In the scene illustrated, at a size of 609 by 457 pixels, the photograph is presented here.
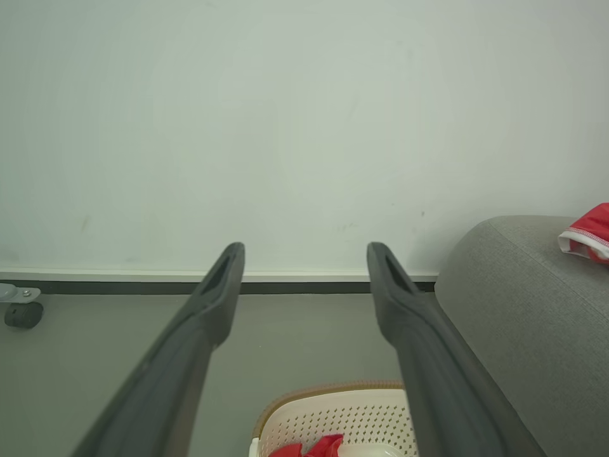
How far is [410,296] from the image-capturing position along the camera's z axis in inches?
3.41

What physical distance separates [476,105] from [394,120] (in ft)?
0.596

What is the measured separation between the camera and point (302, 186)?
0.664 m

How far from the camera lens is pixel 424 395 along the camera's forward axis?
0.067 meters

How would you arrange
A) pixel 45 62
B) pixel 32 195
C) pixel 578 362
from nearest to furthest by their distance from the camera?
pixel 578 362 → pixel 45 62 → pixel 32 195

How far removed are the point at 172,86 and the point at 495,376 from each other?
0.772 m

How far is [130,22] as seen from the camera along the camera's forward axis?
0.479m

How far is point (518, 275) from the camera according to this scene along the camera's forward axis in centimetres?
52.4

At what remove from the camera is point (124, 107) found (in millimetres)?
533

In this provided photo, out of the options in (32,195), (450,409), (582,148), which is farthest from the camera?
(582,148)

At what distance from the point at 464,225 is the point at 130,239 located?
0.806m

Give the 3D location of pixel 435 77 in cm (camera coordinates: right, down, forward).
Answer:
(25.7, -29.5, 60.0)

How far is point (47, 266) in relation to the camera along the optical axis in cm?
64.2

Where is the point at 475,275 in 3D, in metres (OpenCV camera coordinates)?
(0.342, 0.095, 0.599)

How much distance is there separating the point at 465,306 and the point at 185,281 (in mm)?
620

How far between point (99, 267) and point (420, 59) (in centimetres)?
79.4

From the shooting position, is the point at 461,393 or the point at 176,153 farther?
the point at 176,153

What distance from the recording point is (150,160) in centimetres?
58.3

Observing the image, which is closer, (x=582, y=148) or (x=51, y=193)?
(x=51, y=193)

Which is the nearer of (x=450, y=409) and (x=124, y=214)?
(x=450, y=409)

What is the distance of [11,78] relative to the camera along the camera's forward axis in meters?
0.480

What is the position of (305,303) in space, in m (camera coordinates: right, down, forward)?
(0.004, 0.195, 0.787)

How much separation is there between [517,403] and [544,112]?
614mm
